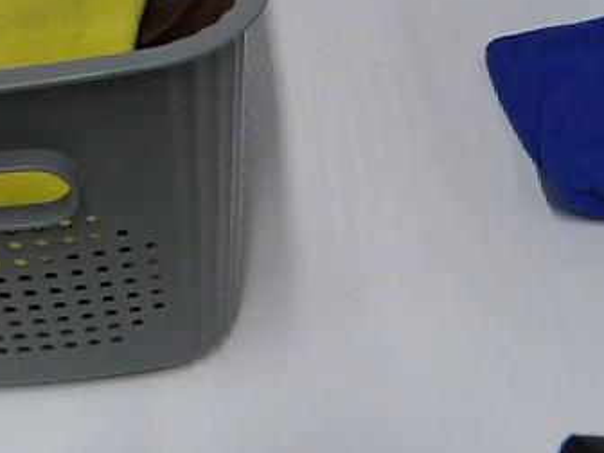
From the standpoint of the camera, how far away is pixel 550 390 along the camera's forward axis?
40.1 centimetres

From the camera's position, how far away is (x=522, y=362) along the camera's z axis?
410 millimetres

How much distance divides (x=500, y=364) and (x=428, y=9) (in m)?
0.266

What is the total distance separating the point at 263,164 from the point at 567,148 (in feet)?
0.516

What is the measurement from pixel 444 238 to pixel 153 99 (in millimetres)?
231

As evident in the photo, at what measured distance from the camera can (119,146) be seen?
276 millimetres

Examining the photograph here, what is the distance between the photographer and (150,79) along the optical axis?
25.6cm

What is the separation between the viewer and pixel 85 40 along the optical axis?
1.550 ft

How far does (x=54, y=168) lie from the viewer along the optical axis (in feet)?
0.912

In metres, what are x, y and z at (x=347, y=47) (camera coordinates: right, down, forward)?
(0.027, -0.110, 0.559)

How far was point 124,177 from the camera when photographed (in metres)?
0.287

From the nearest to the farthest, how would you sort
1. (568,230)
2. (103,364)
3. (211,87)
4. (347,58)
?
(211,87) < (103,364) < (568,230) < (347,58)

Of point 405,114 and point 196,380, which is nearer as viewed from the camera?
point 196,380

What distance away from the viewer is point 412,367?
406mm

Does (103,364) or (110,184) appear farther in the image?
(103,364)

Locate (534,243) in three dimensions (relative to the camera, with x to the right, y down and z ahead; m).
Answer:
(0.114, 0.009, 0.458)

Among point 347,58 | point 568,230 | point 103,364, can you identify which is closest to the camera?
point 103,364

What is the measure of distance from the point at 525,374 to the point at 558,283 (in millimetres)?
57

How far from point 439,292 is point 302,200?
8.7cm

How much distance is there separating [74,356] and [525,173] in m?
0.258

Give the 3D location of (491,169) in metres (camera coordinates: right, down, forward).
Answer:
(0.100, -0.030, 0.491)

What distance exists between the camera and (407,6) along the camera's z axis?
588 mm

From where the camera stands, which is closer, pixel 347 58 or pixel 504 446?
pixel 504 446
